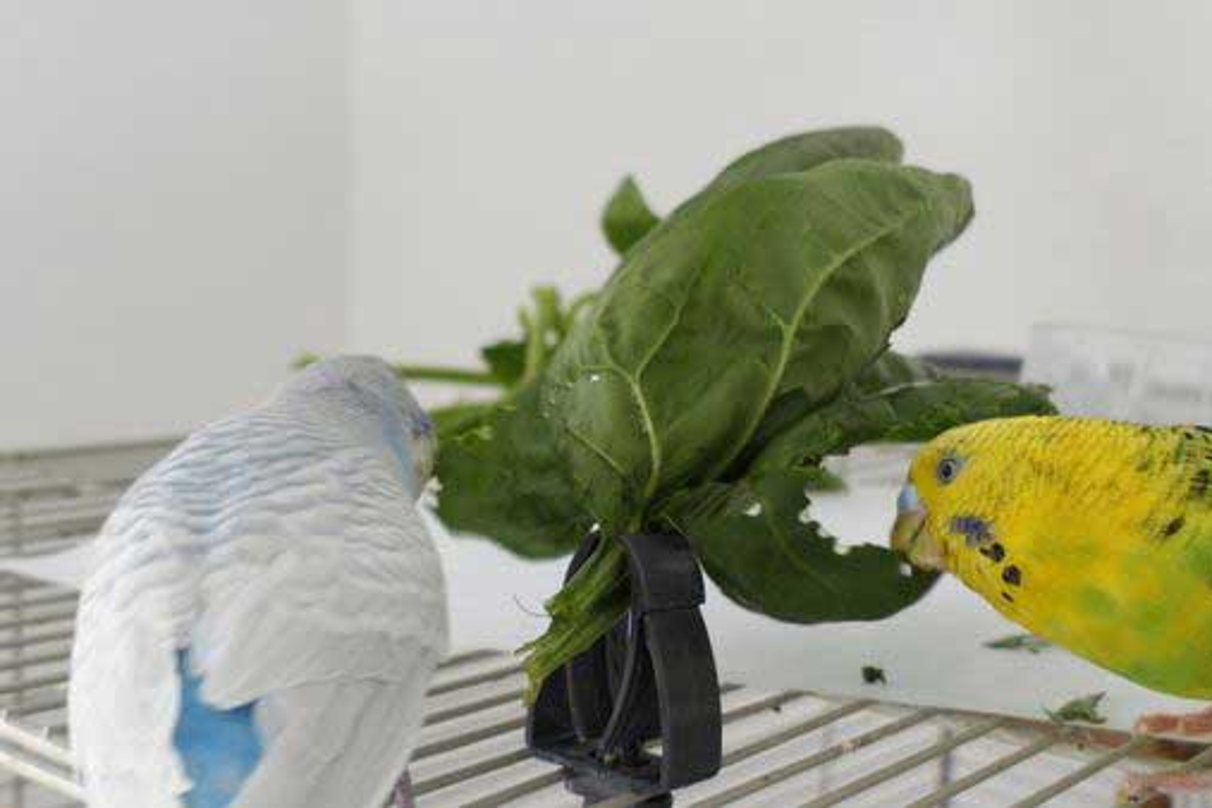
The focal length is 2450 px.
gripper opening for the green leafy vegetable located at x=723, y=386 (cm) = 10.2
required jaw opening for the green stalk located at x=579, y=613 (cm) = 1.1
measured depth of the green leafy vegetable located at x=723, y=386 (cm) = 42.8
